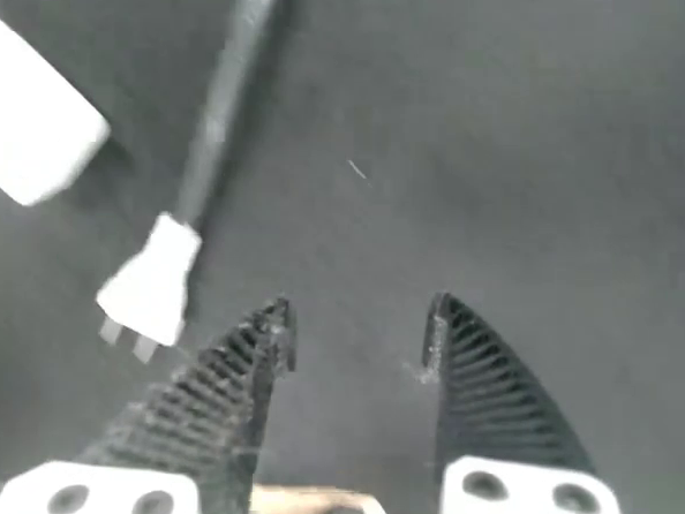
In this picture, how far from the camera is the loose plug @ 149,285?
That's 177 mm.

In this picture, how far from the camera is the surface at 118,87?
That's 151 mm.

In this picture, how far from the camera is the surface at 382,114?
That's 153 mm.

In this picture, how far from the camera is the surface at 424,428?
That's 203 mm.

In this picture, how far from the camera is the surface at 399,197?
That's 164 mm.

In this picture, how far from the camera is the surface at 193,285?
That's 178 mm.

